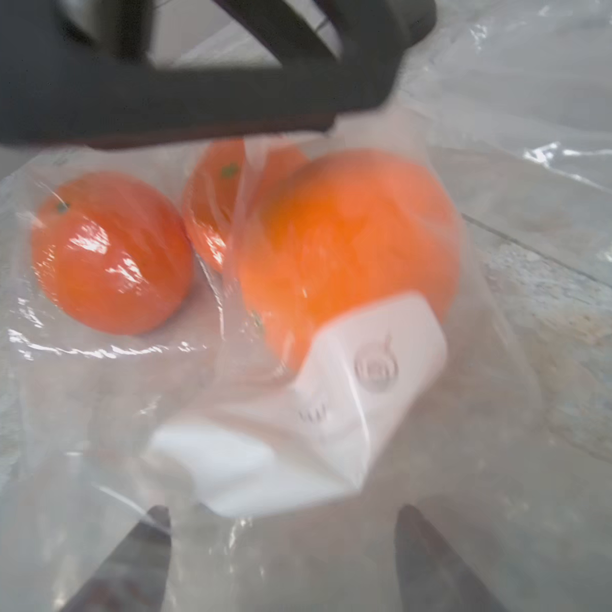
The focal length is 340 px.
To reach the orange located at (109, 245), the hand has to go left.
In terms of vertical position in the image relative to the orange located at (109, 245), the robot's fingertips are further down.
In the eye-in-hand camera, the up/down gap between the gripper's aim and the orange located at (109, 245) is 1.8 inches up.
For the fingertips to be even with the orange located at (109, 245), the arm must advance 3.6 inches.
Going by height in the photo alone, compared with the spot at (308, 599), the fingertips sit higher.
